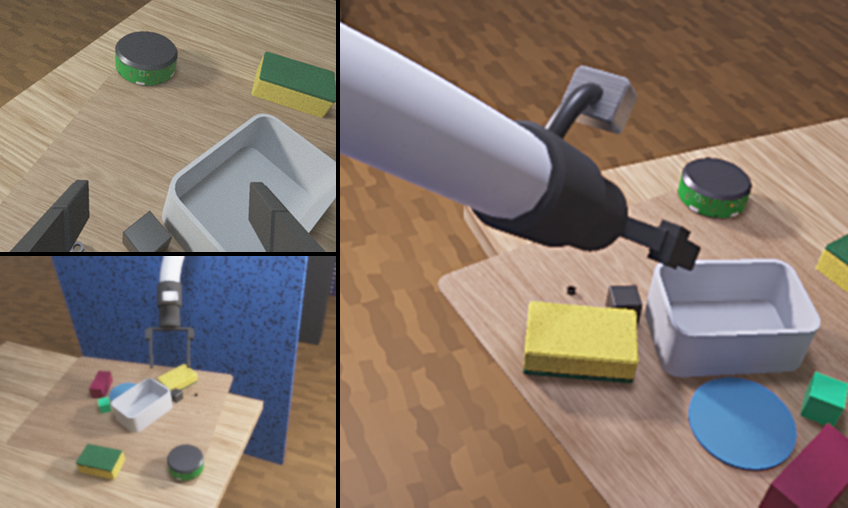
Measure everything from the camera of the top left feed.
- Does the sponge located at (x=295, y=84) lie left or right of the jaws?
= right
- Does the cube located at (x=146, y=239) lie left or right of the jaws?
= left
- Does the can lie left or right of the jaws?
= left
- Does the bin lie left or right of the jaws?
= right
- Guess how far the can is from the lens. Report lengths in centimetres. Leave out the unit.
= 36.3
- Need the vertical delta between the gripper's pointing axis and the can in end-effector coordinates. Report lengths in centimetres. Leave out the unit. Use signs: + is down.
= -9.3
